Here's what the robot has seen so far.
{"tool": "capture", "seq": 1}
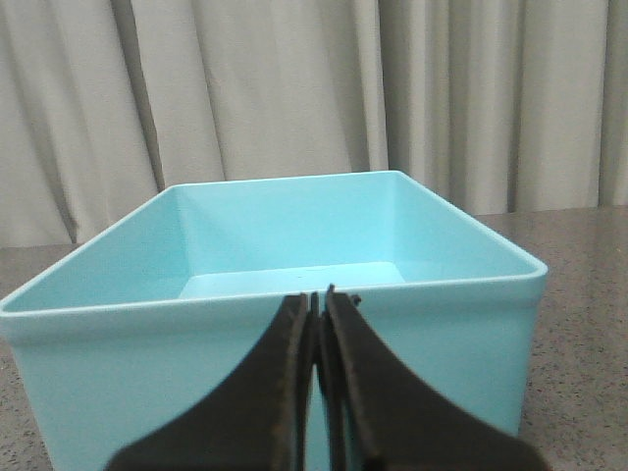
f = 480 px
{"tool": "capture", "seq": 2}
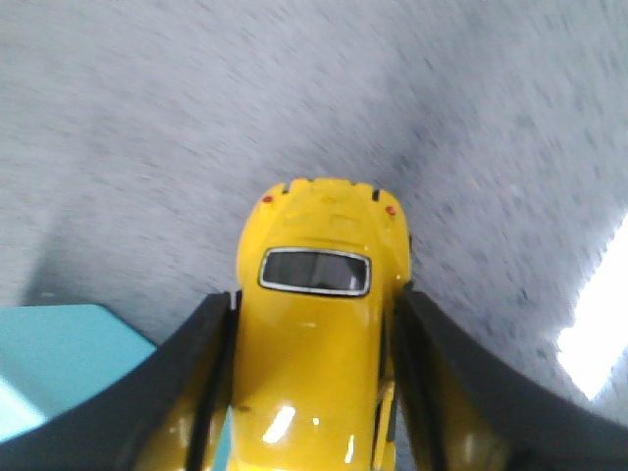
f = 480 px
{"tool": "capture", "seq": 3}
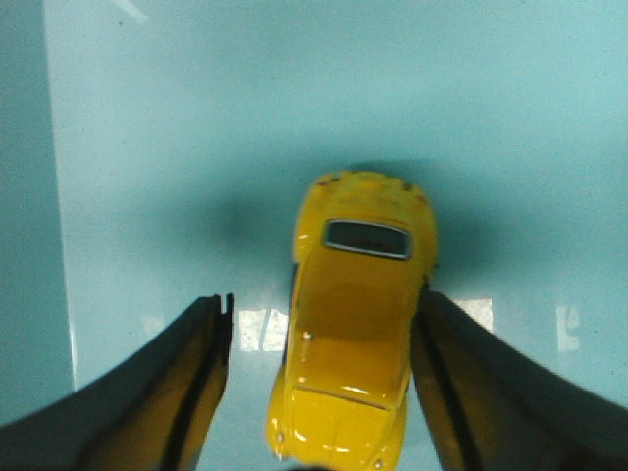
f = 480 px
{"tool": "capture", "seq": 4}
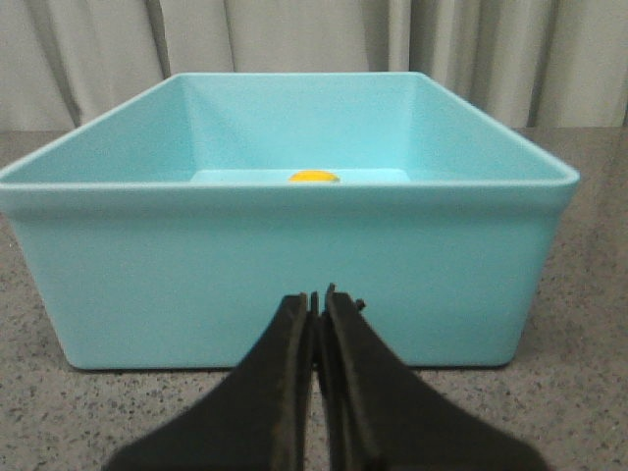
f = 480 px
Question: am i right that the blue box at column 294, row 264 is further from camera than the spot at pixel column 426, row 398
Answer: yes

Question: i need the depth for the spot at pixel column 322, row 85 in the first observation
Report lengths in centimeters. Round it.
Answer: 65

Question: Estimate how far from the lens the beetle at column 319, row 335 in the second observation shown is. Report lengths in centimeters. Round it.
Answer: 11

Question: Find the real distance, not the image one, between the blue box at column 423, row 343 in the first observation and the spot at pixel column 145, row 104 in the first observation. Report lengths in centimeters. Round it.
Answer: 57

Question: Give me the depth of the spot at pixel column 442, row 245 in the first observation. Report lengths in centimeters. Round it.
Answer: 34

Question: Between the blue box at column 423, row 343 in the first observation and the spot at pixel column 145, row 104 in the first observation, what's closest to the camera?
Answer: blue box at column 423, row 343 in the first observation

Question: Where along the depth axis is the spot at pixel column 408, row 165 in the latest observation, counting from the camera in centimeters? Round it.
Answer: 48

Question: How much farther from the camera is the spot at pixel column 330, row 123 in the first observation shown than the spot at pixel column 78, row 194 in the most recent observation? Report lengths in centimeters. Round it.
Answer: 48

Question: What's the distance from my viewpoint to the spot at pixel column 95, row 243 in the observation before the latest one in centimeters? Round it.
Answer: 19

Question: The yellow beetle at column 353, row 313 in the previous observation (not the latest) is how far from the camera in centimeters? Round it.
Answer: 13

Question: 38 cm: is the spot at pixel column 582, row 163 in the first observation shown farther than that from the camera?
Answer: yes

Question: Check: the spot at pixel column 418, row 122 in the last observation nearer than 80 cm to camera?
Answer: yes

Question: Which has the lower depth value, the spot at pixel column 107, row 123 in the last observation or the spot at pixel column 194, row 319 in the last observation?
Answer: spot at pixel column 194, row 319 in the last observation

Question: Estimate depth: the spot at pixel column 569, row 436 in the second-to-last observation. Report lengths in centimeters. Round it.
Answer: 6

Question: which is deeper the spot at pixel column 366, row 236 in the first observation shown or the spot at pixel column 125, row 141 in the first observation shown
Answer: spot at pixel column 125, row 141 in the first observation shown

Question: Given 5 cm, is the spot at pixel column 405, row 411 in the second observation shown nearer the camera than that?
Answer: no

